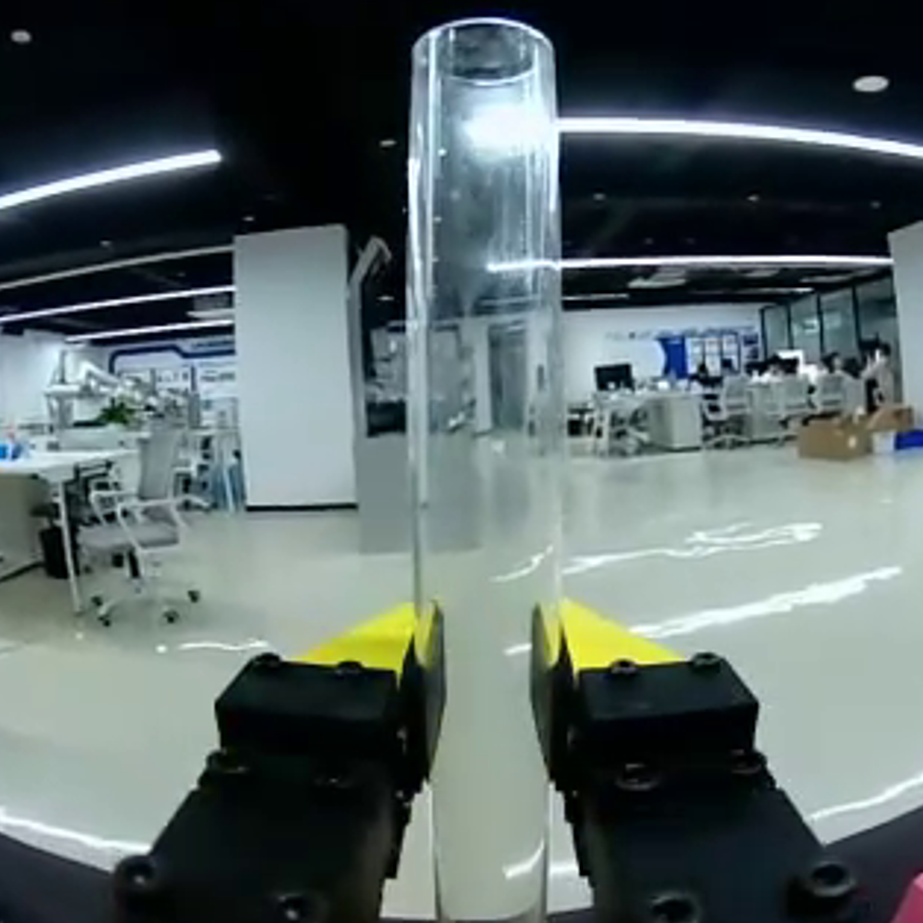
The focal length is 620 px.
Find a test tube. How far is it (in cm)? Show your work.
Location: (480, 166)
Opposite edges: (415, 537), (559, 537)
Apparent span = 559 - 415 = 144 px
Real span: about 2.1 cm
Distance = focal length * real span / apparent span = 620 * 2.1 / 144 = 9.0 cm
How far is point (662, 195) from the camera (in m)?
4.767
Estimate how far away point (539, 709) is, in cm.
8.7
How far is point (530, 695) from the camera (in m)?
0.088
